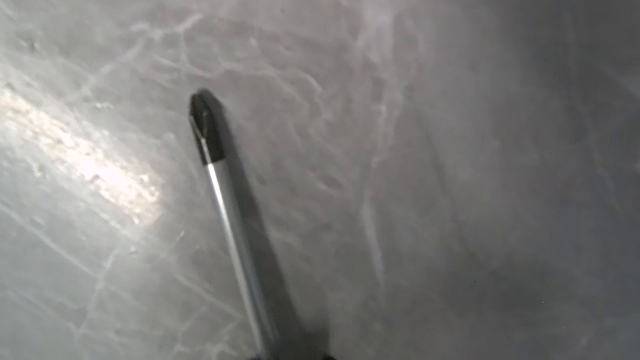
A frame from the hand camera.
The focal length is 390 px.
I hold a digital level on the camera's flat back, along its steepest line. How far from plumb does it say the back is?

68 deg

